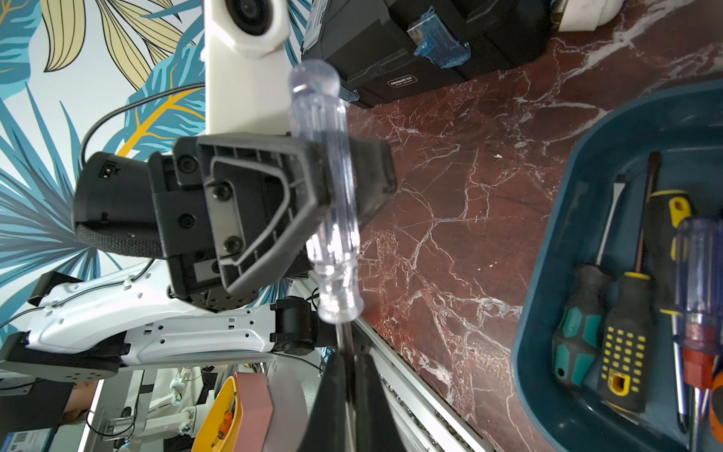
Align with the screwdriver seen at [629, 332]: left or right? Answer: right
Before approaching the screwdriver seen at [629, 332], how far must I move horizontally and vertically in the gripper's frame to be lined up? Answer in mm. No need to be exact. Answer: 205 to the right, then 66 down
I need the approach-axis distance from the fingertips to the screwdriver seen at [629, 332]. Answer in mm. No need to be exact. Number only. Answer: 75
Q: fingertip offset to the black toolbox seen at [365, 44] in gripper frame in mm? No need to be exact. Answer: 11 to the right, then 138 up, then 367 forward
